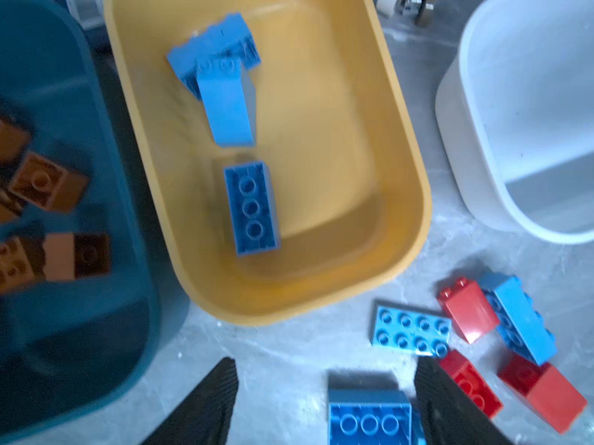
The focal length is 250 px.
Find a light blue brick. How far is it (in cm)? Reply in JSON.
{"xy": [406, 331], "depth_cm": 20.9}
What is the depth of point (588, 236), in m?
0.160
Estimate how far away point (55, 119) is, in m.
0.211
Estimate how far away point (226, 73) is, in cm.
17.8
